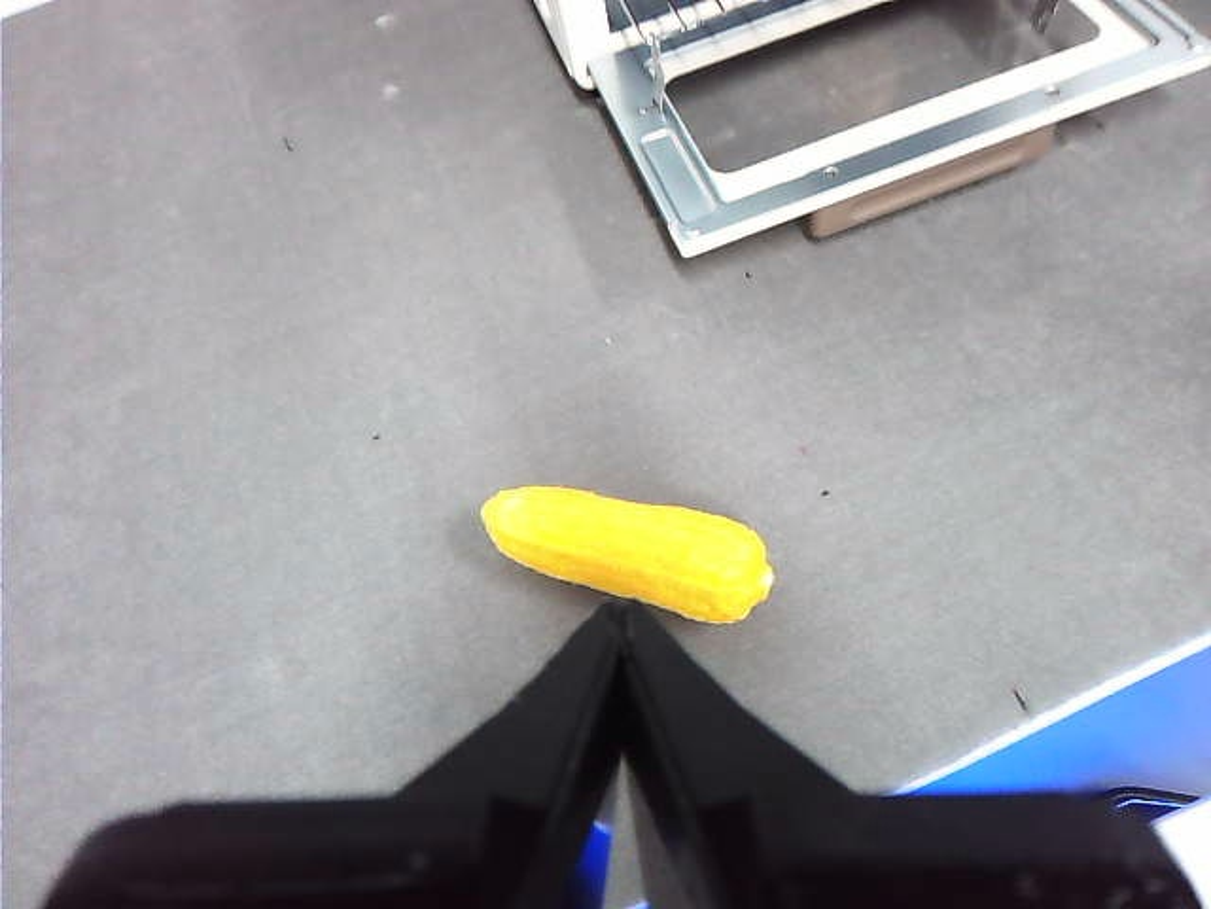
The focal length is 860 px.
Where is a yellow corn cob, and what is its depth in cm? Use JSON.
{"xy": [691, 563], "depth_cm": 34.9}
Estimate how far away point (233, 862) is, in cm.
5.3
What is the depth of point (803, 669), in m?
0.364
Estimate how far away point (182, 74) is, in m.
0.624
